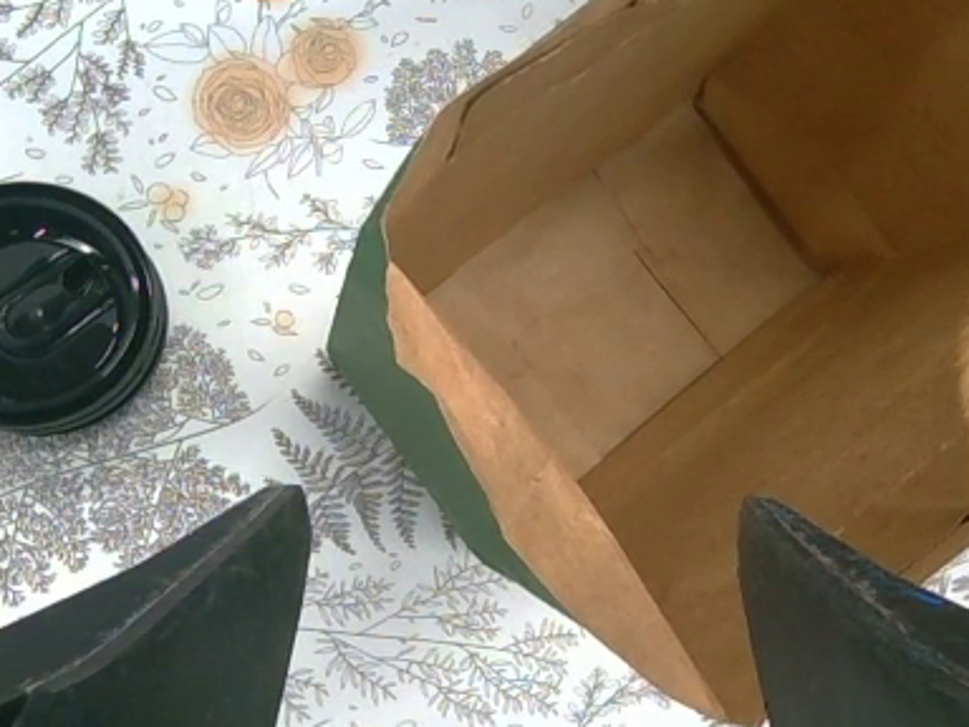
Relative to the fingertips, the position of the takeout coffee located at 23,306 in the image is higher.
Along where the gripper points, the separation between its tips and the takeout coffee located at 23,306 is 7 inches.
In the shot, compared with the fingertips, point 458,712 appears lower.
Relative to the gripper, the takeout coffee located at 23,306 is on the left.
